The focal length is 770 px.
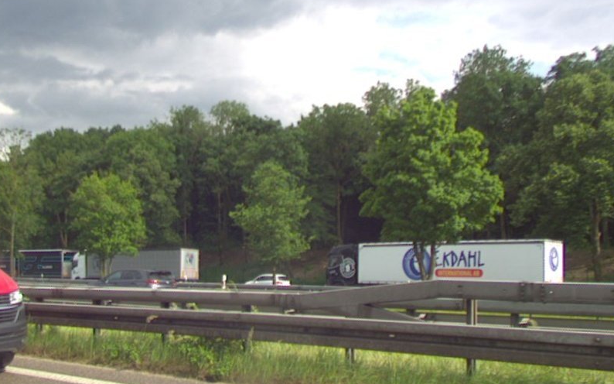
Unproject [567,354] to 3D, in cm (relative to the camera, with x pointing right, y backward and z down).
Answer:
(217, -693, 135)

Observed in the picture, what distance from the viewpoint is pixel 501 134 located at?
6958 centimetres

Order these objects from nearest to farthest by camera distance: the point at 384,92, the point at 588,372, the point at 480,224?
the point at 588,372
the point at 480,224
the point at 384,92

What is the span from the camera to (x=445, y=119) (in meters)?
39.5

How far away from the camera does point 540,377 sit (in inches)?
288

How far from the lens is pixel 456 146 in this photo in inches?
1543

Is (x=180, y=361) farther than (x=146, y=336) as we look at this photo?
No

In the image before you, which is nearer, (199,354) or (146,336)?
(199,354)

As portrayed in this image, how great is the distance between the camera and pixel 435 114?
39242 millimetres

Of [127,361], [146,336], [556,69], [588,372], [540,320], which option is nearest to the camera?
[588,372]

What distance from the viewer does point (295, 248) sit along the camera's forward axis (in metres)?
46.2

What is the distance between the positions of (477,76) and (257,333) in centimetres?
6575

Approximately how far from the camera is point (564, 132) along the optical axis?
5330 cm

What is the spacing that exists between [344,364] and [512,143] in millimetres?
62233

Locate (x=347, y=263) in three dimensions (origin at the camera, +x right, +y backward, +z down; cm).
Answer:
(284, -5904, 526)

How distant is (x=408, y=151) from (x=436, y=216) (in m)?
3.34

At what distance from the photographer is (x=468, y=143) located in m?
38.9

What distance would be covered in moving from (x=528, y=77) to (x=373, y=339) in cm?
6645

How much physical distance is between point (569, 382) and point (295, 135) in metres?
69.0

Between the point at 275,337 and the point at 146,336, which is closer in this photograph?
the point at 275,337

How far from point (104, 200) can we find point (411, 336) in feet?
160

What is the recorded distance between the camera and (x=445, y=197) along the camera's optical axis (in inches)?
1480

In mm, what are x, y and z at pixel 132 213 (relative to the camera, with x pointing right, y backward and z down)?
(-12983, -56020, 1509)
